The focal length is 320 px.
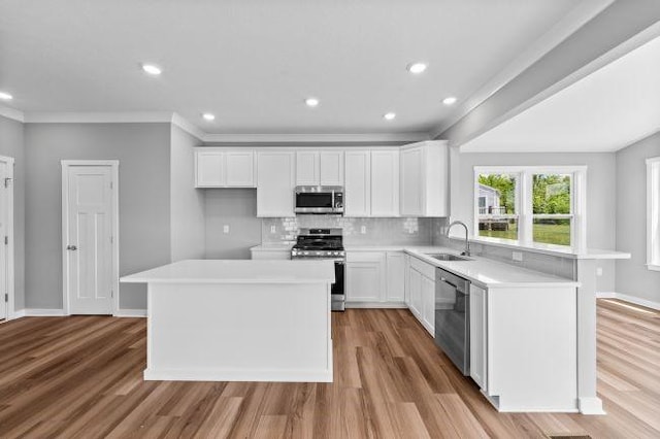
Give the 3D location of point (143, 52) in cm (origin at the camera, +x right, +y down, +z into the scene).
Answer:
(-153, -138, 260)

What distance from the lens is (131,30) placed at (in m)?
2.29

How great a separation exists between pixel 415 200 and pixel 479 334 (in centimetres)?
261

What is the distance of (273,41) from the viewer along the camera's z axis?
2.45m

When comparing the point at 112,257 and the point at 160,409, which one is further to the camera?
the point at 112,257

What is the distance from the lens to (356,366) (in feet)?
9.19

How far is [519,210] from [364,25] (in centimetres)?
454

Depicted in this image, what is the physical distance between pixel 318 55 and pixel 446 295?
7.85ft

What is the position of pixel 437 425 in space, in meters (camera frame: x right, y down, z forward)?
(0.69, 1.31, 2.01)

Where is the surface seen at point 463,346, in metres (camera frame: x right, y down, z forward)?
(1.07, 1.02, 2.52)

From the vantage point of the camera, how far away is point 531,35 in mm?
2336

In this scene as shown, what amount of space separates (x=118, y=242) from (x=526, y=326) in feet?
15.1

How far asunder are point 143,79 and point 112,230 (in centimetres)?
212

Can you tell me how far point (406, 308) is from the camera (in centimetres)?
458

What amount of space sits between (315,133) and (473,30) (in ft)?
9.87

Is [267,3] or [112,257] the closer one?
[267,3]

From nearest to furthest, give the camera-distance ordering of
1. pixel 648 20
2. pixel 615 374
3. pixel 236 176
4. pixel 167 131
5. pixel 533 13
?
pixel 648 20 < pixel 533 13 < pixel 615 374 < pixel 167 131 < pixel 236 176

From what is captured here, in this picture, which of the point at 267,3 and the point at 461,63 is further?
the point at 461,63

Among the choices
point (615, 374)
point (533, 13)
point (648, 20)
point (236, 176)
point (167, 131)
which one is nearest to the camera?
point (648, 20)

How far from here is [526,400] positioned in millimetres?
2150

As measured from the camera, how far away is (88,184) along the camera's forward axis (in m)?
4.22

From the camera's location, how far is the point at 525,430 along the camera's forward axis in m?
1.96

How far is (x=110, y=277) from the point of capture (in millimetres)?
4184
